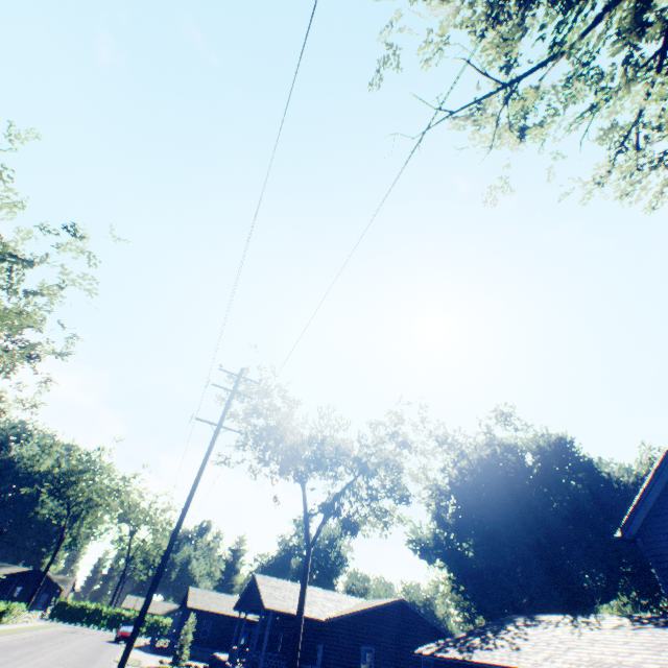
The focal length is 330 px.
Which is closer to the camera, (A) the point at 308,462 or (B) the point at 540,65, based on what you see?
(B) the point at 540,65

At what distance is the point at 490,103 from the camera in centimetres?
1077

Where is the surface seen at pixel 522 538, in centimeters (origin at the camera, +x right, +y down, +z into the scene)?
(2084, 2257, 3694)

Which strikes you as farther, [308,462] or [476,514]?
[476,514]

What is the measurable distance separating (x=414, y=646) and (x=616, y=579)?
2260 cm

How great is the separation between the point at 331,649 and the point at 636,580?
3221cm

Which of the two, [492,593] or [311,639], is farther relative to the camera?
[492,593]

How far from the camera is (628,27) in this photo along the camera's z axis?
21.2 feet

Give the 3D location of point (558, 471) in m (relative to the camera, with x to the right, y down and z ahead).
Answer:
(25.65, 15.65, 38.09)

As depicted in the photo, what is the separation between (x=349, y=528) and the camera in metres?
19.1

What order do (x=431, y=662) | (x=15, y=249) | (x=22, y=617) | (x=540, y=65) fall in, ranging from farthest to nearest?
(x=22, y=617) > (x=431, y=662) > (x=15, y=249) > (x=540, y=65)

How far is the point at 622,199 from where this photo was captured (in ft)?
36.2

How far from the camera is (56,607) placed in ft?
195

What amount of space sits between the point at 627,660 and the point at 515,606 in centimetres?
3149

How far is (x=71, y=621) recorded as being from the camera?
2315 inches

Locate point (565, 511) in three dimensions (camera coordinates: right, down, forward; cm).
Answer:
(2410, 1855, 3481)

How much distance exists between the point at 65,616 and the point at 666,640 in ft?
281

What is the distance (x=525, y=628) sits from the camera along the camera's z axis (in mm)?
14805

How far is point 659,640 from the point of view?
1053 centimetres

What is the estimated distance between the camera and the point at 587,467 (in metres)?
35.9

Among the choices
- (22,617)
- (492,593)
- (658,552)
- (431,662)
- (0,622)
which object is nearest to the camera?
(658,552)

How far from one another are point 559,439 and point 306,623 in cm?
3281

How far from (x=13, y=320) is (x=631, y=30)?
2635cm
